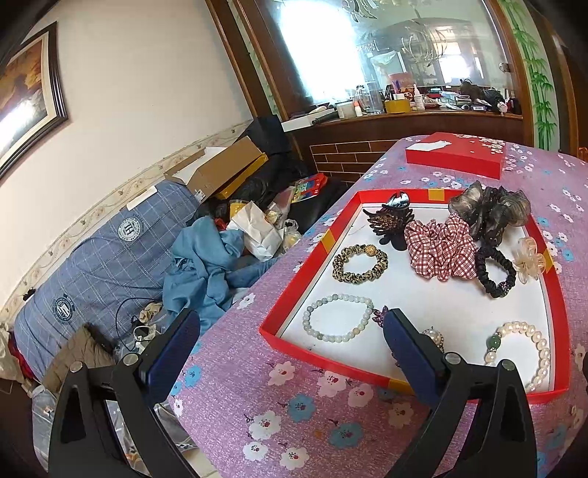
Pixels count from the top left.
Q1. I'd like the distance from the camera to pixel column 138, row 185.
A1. 1077 mm.

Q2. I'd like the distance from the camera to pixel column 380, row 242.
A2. 255 mm.

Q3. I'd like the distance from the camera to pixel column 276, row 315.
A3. 199 mm.

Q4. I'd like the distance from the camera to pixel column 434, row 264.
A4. 182 mm.

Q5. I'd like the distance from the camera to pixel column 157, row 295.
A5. 930 mm.

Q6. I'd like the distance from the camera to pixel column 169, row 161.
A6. 1193 mm.

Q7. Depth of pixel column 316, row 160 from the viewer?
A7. 1204 mm.

